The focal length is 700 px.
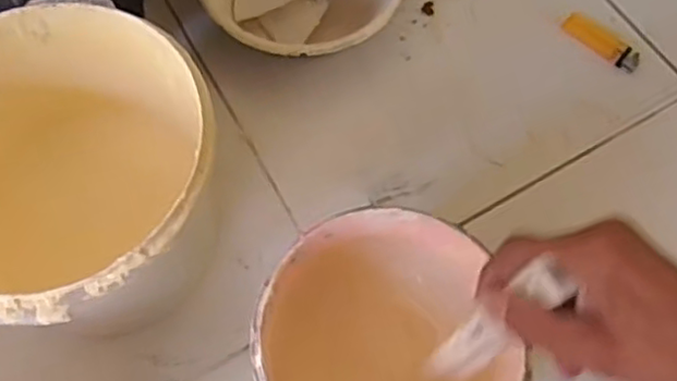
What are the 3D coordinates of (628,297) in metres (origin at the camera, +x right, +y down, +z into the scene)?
(0.131, 0.047, 0.336)

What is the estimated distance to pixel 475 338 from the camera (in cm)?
43.2

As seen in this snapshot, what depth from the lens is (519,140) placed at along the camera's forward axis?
0.673 meters

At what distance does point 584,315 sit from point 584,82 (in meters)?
0.407

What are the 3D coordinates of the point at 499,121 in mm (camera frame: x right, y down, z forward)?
(153, -68, 680)

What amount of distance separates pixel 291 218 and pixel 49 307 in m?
0.260

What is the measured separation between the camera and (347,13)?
68.6cm

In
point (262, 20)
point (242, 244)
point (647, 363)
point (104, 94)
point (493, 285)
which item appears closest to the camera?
point (647, 363)

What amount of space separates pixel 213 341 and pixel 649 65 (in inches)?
19.07

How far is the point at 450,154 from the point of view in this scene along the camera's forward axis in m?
0.662

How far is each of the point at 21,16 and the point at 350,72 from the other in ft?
1.048

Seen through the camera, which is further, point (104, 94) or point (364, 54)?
point (364, 54)

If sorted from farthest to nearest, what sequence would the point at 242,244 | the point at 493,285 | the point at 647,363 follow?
1. the point at 242,244
2. the point at 493,285
3. the point at 647,363

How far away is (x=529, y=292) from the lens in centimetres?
36.3

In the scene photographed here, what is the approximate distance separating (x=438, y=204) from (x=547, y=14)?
248 millimetres

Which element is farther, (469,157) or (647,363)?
(469,157)

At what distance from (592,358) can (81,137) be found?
0.400 m

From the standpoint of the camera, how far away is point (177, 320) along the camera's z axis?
0.593m

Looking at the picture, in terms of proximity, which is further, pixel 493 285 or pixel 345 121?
pixel 345 121

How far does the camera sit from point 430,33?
0.711 meters

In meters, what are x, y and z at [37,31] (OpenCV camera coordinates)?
(-0.218, -0.115, 0.488)

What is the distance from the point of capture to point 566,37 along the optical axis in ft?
2.348

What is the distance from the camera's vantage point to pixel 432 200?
64.2cm
